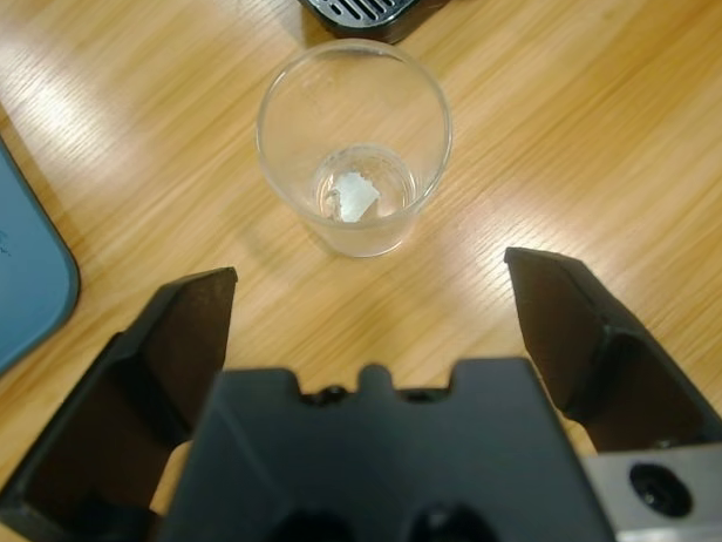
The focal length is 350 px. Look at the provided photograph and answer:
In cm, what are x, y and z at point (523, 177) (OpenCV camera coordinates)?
(9.7, -5.5, 20.9)

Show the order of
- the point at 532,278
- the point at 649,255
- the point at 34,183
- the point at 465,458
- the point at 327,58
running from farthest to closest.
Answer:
the point at 34,183 > the point at 649,255 > the point at 327,58 > the point at 532,278 > the point at 465,458

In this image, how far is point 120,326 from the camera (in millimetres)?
212

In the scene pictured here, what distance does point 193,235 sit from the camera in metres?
0.217

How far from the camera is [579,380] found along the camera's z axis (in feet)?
0.256

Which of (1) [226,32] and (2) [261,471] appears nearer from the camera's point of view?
(2) [261,471]

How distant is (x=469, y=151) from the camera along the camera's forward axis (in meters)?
0.213

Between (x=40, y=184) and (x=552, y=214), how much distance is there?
31.8 cm

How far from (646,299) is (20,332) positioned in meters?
0.377

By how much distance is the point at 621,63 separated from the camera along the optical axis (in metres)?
0.213

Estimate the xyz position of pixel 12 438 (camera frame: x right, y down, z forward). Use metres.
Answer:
(-0.217, 0.104, 0.209)

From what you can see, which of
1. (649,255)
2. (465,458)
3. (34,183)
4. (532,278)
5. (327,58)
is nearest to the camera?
(465,458)

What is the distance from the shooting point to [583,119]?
211 millimetres

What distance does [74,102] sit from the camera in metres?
0.231

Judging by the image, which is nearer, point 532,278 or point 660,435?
point 660,435

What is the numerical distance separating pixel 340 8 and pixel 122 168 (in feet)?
0.528

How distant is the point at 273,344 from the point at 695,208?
0.865 ft

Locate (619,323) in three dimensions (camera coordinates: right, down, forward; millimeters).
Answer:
(55, 11, 71)

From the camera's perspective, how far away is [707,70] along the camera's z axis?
8.23 inches

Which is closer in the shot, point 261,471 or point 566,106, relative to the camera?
point 261,471

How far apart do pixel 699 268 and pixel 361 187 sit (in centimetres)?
20.4

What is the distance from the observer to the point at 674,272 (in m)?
0.197

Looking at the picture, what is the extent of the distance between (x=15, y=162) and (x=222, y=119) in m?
0.139
